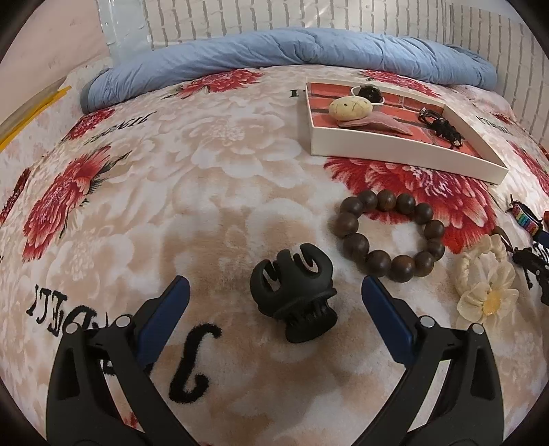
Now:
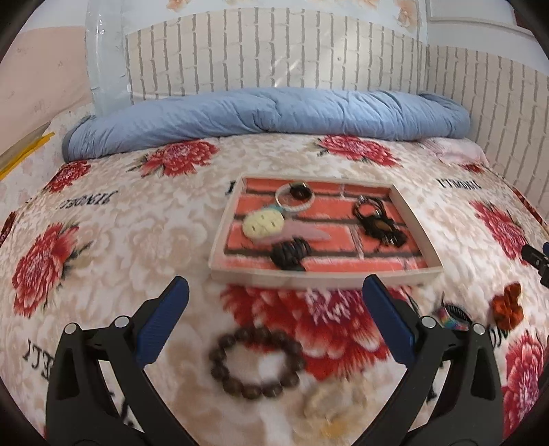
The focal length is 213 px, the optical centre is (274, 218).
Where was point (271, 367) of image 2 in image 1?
[408, 239]
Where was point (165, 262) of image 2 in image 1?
[241, 144]
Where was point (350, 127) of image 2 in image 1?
[389, 63]
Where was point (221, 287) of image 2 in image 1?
[321, 158]
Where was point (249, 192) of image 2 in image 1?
[315, 96]
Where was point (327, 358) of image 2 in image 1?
[454, 228]
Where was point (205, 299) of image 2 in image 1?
[306, 171]
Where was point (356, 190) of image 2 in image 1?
[414, 105]
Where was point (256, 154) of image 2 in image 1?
[306, 75]
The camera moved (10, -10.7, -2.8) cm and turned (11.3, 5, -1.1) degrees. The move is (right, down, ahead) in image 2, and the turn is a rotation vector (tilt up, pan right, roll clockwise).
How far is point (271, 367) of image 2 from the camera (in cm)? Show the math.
Match in image 1: (408, 239)
Lens distortion: too large to triangulate
Depth by eye ≈ 18.1 cm
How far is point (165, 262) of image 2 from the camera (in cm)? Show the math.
Match in image 1: (241, 144)
Lens distortion: too large to triangulate
Depth by eye ≈ 28.0 cm
